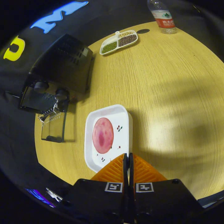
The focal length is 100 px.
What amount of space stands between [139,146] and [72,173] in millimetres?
289

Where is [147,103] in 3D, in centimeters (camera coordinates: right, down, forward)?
(6.9, -1.9, 18.5)

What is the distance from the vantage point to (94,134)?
22.6 centimetres

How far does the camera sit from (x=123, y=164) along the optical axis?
107mm

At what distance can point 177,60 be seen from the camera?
0.550 ft

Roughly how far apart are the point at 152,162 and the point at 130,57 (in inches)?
12.65

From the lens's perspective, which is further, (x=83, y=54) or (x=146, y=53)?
(x=83, y=54)

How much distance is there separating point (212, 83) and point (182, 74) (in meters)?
0.071

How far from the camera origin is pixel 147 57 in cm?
22.3

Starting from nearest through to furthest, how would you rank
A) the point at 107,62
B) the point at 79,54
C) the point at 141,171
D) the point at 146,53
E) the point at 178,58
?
the point at 141,171
the point at 178,58
the point at 146,53
the point at 79,54
the point at 107,62

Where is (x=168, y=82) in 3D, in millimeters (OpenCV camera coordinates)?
(110, -70, 171)

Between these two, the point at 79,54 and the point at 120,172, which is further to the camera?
the point at 79,54

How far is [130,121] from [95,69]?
0.291 meters

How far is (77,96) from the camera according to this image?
0.299 meters

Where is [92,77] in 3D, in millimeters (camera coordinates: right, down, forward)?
(-77, -143, 342)

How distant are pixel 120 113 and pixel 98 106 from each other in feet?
0.309

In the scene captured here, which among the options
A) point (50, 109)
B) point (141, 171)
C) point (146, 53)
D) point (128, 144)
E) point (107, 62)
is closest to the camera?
point (141, 171)

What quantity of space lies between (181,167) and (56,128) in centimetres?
48.3

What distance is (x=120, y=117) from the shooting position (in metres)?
0.192

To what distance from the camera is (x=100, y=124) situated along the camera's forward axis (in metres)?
0.220

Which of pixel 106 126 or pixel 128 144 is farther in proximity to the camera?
pixel 106 126

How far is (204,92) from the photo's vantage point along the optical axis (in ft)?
0.392

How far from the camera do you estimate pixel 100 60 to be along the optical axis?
1.170 ft
